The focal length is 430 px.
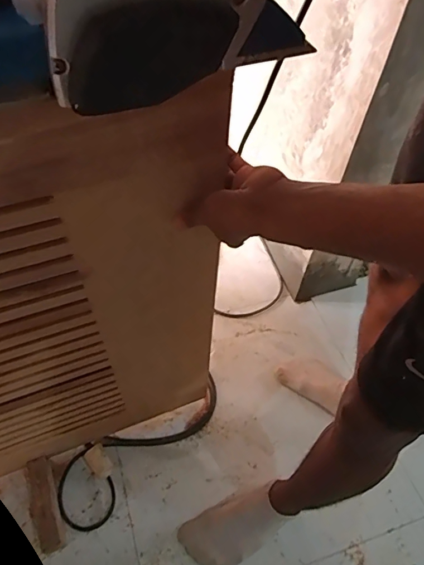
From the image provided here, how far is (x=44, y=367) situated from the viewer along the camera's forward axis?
625 millimetres

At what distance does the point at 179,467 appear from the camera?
92.2cm

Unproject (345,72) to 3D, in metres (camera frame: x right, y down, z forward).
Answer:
(0.239, -0.377, 0.774)

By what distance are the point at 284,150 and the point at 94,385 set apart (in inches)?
28.11

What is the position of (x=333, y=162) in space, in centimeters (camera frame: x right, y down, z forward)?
(24.4, -24.2, 86.9)

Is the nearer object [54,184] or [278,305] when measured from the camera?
[54,184]

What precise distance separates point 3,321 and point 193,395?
52.6cm

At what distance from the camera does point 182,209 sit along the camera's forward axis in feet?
1.56

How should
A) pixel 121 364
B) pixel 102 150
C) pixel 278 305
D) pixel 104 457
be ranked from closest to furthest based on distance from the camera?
pixel 102 150 < pixel 121 364 < pixel 104 457 < pixel 278 305

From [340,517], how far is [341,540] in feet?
0.13

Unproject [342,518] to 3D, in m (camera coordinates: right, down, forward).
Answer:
(0.266, 0.480, 0.885)

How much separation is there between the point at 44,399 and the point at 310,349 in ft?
2.16

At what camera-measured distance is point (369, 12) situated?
26.87 inches

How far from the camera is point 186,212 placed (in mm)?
478

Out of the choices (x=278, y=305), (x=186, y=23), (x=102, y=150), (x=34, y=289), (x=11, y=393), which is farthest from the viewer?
(x=278, y=305)

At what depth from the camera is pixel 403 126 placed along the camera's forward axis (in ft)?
2.61

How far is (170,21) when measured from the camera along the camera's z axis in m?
0.28

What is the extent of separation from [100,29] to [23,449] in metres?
0.78

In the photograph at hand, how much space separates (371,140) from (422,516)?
2.532 ft

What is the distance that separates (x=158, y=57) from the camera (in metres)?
0.29

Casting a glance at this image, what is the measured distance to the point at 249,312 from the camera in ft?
3.85

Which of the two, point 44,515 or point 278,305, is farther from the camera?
point 278,305

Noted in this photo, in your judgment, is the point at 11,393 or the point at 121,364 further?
the point at 121,364
